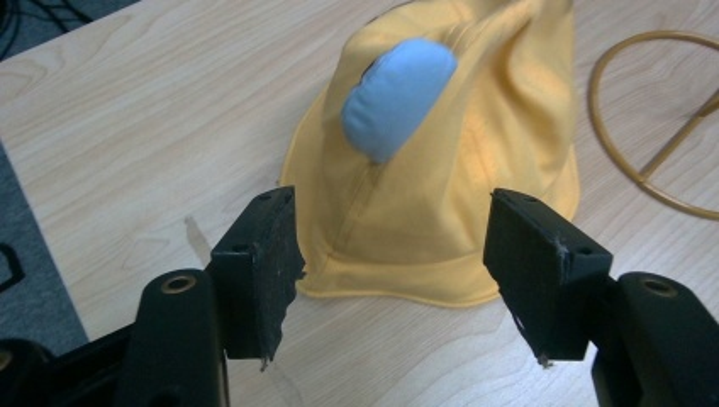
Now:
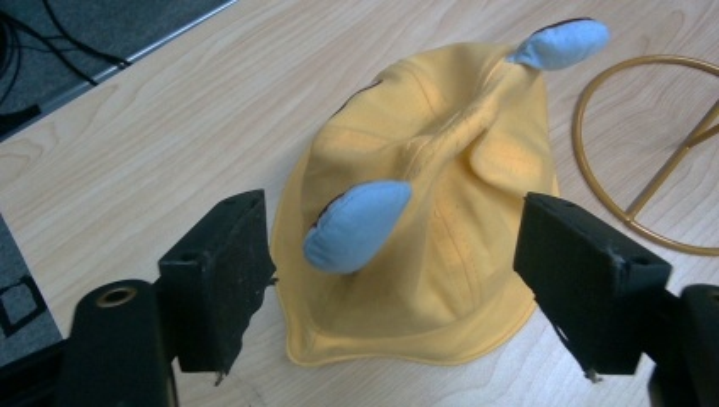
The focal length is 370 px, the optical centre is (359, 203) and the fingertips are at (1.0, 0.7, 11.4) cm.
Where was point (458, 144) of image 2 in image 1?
[504, 29]
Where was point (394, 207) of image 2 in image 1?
[442, 70]
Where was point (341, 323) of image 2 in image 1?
[359, 235]
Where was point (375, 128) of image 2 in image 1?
[409, 34]
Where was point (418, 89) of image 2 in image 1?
[451, 6]
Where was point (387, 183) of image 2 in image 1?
[437, 44]
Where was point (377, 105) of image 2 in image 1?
[409, 17]
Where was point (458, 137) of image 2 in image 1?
[505, 20]
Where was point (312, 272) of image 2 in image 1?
[329, 179]
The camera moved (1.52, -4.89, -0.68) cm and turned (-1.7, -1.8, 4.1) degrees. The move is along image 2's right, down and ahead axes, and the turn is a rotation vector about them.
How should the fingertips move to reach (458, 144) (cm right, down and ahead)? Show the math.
Same point in image 1: (504, 29)
Lens distortion: small
With the camera's turn undone = (504, 29) rotated by (1.7, 1.8, -4.1) degrees = (506, 2)
Disparity in y = 2 − 144 = -142 px
Pixels from centre = 2 − 203 = -201 px
Depth = (focal length × move down − pixels from centre × move ahead) ÷ disparity = (370 × (-4.89) − (-201) × (-0.68)) ÷ (-142) = (-1809.3 − 136.68) ÷ (-142) = -1945.98 ÷ (-142) = 13.7 cm
Right of the camera = (x − centre x) × depth ÷ focal length = (458 − 359) × 13.7 ÷ 370 = 3.7 cm
Down from the camera = (y − centre y) × depth ÷ focal length = (144 − 203) × 13.7 ÷ 370 = -2.2 cm
Offset = (right, down, depth) − fingertips = (3.7, -2.2, 13.7) − (1.0, 0.7, 11.4) = (2.7, -2.9, 2.3) cm
Is that point where the fingertips would close? no
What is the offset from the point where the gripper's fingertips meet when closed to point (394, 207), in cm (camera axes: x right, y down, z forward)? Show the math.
Same point in image 1: (442, 70)
Lens distortion: small
With the camera's turn undone = (442, 70) rotated by (1.7, 1.8, -4.1) degrees = (445, 50)
Disparity in y = 50 − 207 = -157 px
Pixels from centre = 50 − 203 = -153 px
Depth = (focal length × move down − pixels from centre × move ahead) ÷ disparity = (370 × (-4.89) − (-153) × (-0.68)) ÷ (-157) = (-1809.3 − 104.04) ÷ (-157) = -1913.34 ÷ (-157) = 12.2 cm
Right of the camera = (x − centre x) × depth ÷ focal length = (394 − 359) × 12.2 ÷ 370 = 1.2 cm
Down from the camera = (y − centre y) × depth ÷ focal length = (207 − 203) × 12.2 ÷ 370 = 0.1 cm
Offset = (right, down, depth) − fingertips = (1.2, 0.1, 12.2) − (1.0, 0.7, 11.4) = (0.2, -0.6, 0.8) cm
Is that point where the fingertips would close? maybe
